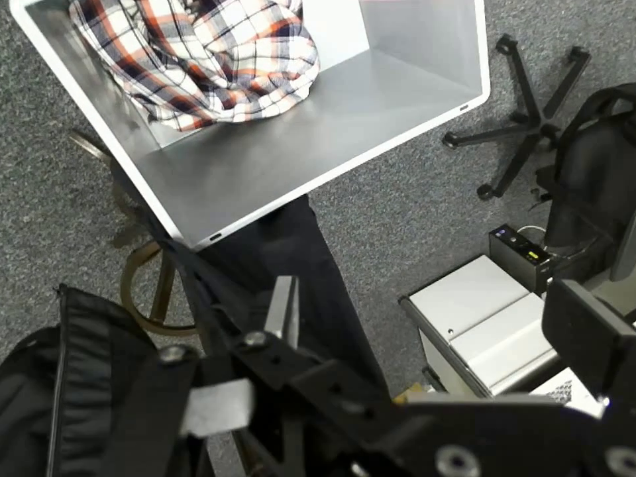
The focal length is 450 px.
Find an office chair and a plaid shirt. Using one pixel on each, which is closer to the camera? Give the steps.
Office chair: at (616, 153), depth ~ 138.3 cm
Plaid shirt: at (238, 60), depth ~ 85.3 cm
Compare the depths: 85.3 < 138.3
Answer: plaid shirt
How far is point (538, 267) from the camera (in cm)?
195.5
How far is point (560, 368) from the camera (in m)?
1.647
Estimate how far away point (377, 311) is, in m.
2.159
